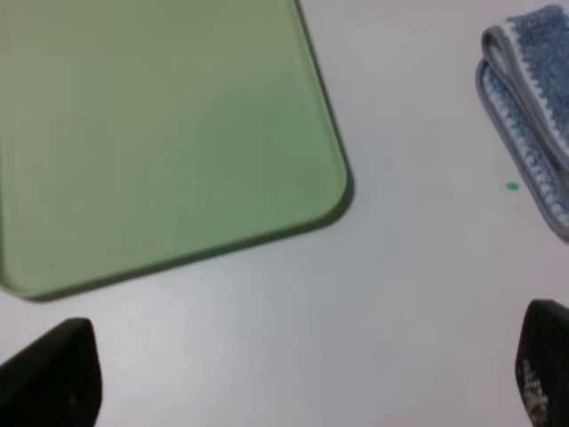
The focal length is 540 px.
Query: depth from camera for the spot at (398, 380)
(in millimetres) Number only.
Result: 346
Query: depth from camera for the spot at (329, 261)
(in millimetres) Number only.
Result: 378
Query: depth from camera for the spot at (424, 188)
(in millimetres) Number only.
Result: 388
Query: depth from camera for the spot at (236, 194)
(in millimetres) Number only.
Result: 402
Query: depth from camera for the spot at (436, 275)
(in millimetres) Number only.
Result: 366
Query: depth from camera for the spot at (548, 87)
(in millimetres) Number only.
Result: 370
